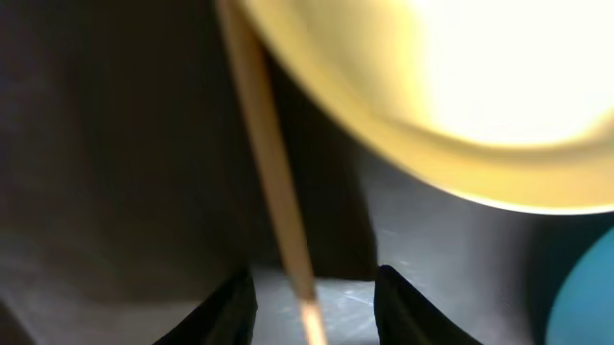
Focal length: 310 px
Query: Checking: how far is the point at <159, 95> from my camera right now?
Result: about 7.4 cm
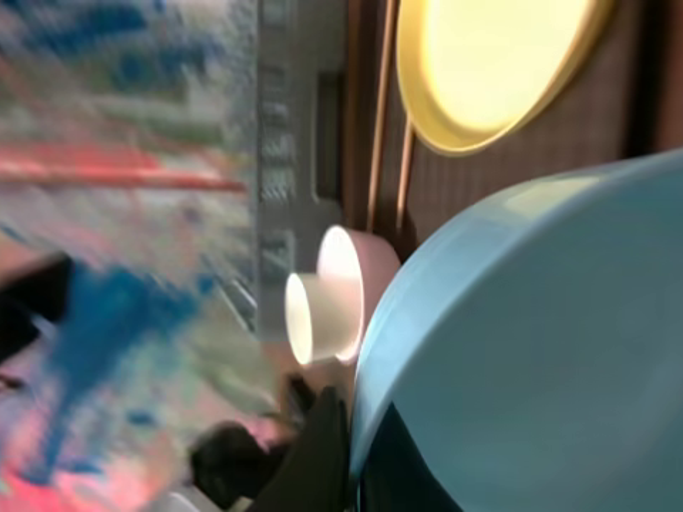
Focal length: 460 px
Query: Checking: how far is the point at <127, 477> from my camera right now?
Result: about 105.9 cm
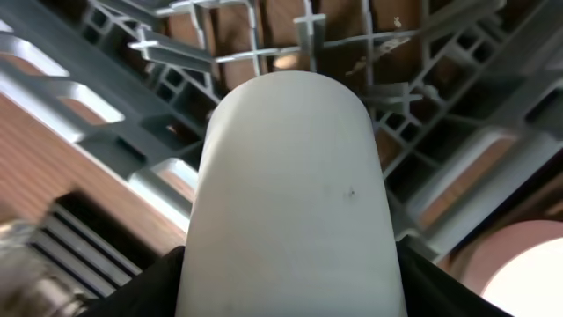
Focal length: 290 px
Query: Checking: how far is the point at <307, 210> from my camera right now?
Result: about 7.1 cm
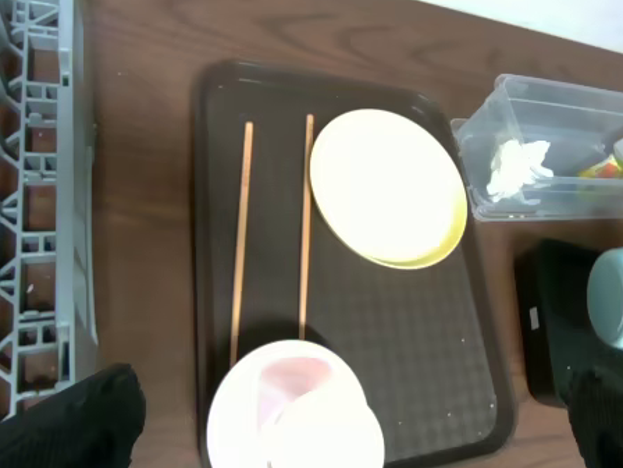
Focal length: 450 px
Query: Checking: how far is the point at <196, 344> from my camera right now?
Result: about 37.2 cm
